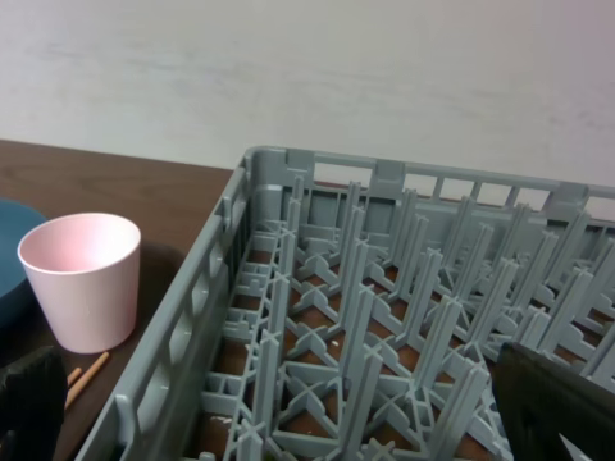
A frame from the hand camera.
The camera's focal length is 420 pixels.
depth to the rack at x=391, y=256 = 45 cm
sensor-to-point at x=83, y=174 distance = 56 cm
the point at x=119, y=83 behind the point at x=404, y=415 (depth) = 32 cm
